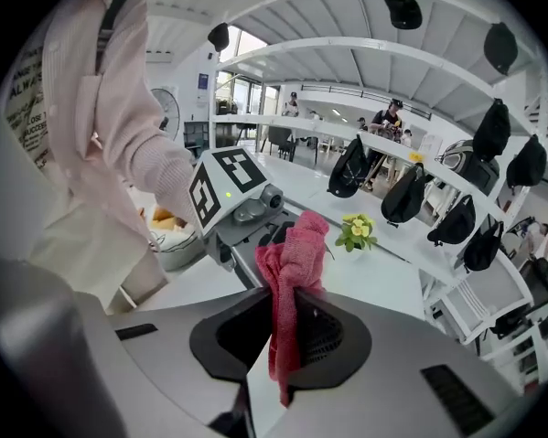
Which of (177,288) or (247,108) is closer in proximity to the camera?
(177,288)

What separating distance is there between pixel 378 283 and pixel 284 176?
2.980 feet

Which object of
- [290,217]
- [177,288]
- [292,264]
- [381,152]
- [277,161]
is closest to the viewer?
[292,264]

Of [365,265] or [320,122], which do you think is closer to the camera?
[365,265]

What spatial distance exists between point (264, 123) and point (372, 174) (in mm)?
2035

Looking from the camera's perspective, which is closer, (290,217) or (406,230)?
(290,217)

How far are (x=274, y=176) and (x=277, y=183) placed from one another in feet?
0.379

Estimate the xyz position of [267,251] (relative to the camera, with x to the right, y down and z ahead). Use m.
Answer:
(-0.005, 0.026, 0.108)

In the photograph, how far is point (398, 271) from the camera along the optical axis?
1.222ft

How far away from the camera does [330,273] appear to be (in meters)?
0.358

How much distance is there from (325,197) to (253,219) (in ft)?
2.447

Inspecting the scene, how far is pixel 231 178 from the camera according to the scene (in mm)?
125

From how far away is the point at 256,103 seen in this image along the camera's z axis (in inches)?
170.44

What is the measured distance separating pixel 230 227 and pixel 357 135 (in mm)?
591

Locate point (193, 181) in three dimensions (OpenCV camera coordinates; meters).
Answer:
(-0.091, -0.042, 0.142)

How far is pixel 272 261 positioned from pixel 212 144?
4.214 feet

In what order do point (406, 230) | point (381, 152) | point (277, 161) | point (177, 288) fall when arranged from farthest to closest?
point (277, 161)
point (406, 230)
point (381, 152)
point (177, 288)

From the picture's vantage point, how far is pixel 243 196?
4.85 inches

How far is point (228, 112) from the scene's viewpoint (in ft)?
10.270

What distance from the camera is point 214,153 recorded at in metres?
0.126

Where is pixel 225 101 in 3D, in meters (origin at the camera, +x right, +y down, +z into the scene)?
(-1.437, -3.342, 3.175)

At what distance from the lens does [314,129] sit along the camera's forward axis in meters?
0.558

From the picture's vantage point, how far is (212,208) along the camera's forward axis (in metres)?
0.122
